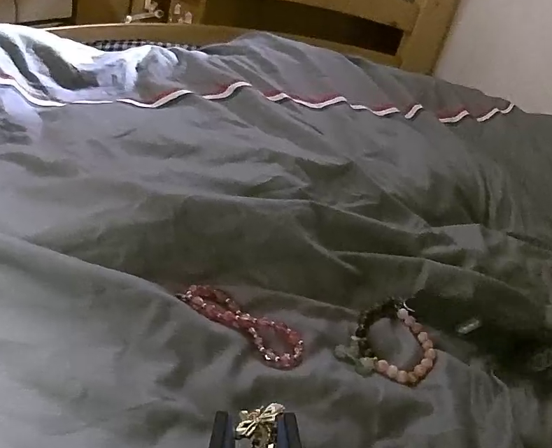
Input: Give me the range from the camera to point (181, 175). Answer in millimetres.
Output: Approximately 323 millimetres.
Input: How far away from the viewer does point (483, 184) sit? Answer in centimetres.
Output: 48.1 centimetres or so.
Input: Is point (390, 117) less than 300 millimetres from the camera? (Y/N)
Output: N
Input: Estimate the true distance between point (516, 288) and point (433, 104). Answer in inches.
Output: About 15.2 inches.
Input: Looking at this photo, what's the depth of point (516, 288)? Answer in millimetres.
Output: About 348 millimetres.
